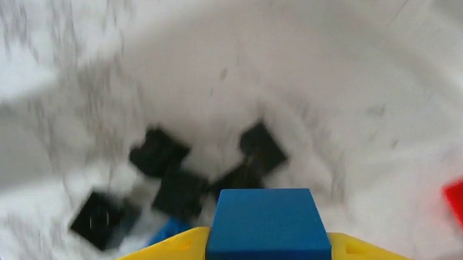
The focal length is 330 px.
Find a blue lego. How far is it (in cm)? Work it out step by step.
Location: (268, 247)
Opposite edges: (206, 254), (330, 254)
Size in pixels = 330 - 206 = 124 px
Physical size ≈ 2.9 cm
Depth = focal length × physical size / size in pixels = 330 × 2.9 / 124 = 7.7 cm
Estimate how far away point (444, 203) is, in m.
0.219
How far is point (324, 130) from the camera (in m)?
0.236
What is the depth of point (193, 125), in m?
0.246
